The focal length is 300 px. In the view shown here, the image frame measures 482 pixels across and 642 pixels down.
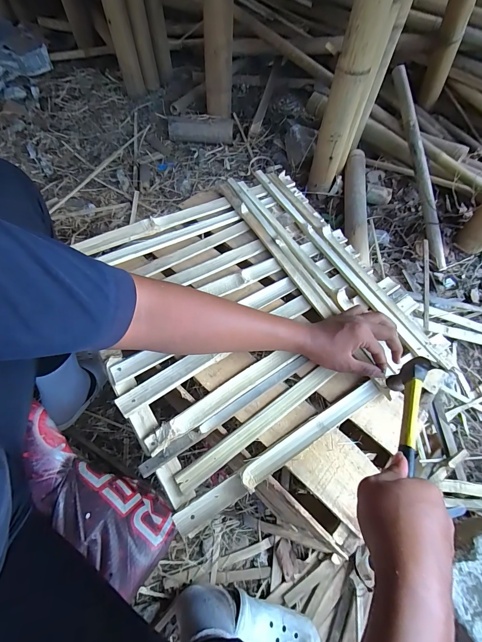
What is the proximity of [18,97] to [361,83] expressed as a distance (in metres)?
1.388

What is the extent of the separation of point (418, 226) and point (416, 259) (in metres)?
0.126

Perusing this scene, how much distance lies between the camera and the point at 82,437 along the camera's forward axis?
70.0 centimetres

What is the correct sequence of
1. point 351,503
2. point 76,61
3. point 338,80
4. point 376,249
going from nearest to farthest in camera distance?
point 351,503 → point 338,80 → point 376,249 → point 76,61

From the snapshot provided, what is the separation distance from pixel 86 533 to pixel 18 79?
1.771 m

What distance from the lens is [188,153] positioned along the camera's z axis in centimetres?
120.4

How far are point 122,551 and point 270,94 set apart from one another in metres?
1.636

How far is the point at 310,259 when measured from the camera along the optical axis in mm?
578

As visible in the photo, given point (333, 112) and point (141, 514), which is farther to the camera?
point (333, 112)

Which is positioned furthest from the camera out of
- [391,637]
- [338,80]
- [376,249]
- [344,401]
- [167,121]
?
[167,121]

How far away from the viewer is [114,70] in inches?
53.38

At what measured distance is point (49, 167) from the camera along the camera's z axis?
3.628ft

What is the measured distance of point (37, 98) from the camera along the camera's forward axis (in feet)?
4.257

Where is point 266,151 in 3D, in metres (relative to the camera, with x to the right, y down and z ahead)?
(0.106, -0.705, 1.256)

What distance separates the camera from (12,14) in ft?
4.828

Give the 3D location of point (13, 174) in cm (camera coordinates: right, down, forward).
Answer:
(-34.6, -22.3, 46.1)

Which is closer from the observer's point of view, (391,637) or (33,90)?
(391,637)

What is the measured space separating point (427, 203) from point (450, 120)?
26.84 inches

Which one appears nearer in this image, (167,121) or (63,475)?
(63,475)

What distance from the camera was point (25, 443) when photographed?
19.04 inches

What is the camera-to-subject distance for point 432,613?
7.60 inches

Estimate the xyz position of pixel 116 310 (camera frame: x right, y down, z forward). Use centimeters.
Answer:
(-12.8, -1.1, 31.2)

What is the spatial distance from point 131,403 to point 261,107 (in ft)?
4.304
